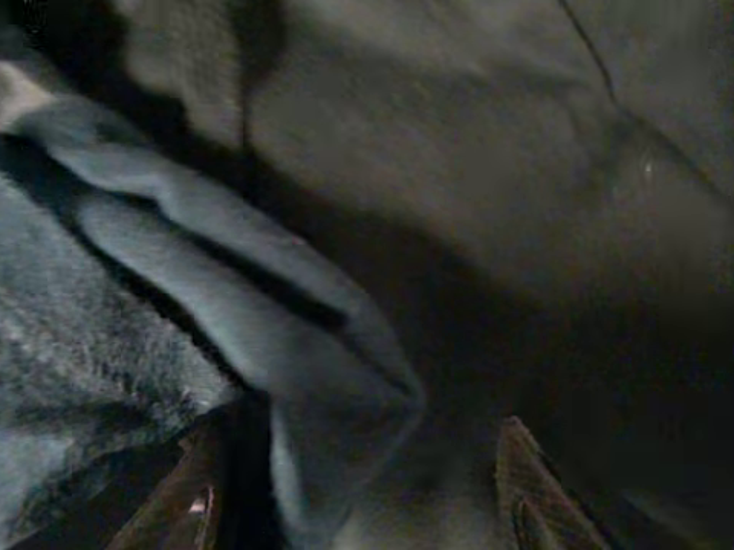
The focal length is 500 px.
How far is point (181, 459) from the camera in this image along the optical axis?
76mm

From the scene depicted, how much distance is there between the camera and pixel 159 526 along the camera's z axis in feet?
0.224

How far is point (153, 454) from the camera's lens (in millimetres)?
75

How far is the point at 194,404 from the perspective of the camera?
9.4cm

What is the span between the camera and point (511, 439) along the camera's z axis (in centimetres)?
8.4

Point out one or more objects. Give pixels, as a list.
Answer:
- dark cloth (335,367)

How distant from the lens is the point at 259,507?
0.297 ft

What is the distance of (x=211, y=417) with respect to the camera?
9.3 centimetres
